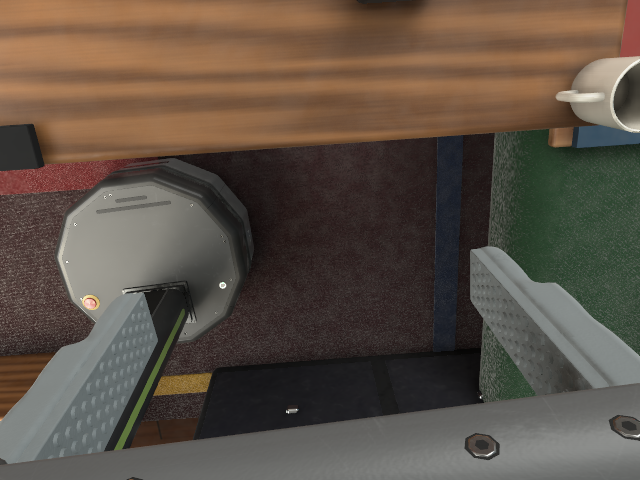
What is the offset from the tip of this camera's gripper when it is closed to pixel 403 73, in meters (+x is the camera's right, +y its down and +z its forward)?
(0.118, -0.248, 0.483)

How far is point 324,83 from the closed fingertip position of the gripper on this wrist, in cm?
53.8

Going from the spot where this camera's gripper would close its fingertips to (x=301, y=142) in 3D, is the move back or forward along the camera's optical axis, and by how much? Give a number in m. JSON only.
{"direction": "forward", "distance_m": 0.512}

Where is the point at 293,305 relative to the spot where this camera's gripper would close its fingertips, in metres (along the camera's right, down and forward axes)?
(-0.088, 0.206, 1.455)

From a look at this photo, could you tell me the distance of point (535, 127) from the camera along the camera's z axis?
682mm

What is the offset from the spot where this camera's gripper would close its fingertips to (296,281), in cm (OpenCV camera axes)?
(-7.6, 12.1, 142.4)

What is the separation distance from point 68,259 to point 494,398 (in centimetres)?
124.8

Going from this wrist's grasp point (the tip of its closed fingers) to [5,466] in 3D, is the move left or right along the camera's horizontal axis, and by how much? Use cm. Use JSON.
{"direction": "left", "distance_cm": 4.6}

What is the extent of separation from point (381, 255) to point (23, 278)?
1.183 metres

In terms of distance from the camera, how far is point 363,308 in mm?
1631

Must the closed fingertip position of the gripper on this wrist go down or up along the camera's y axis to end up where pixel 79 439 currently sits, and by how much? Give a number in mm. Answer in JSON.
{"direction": "down", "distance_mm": 27}

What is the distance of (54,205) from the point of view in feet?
4.817

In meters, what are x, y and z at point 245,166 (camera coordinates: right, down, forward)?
(-0.229, -0.226, 1.446)

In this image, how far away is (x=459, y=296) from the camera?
1627 mm

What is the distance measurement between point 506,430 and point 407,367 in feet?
5.300

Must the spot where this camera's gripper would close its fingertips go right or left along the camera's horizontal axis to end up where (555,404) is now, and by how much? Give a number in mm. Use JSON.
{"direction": "right", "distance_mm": 39}

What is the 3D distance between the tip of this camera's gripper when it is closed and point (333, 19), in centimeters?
55.2

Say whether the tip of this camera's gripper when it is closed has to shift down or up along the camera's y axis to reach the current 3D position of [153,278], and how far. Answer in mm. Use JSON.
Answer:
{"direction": "down", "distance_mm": 87}

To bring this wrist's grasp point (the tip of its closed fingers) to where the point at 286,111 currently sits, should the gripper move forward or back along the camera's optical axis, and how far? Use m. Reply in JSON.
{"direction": "forward", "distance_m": 0.495}

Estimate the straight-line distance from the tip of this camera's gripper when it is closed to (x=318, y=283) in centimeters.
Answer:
143.5
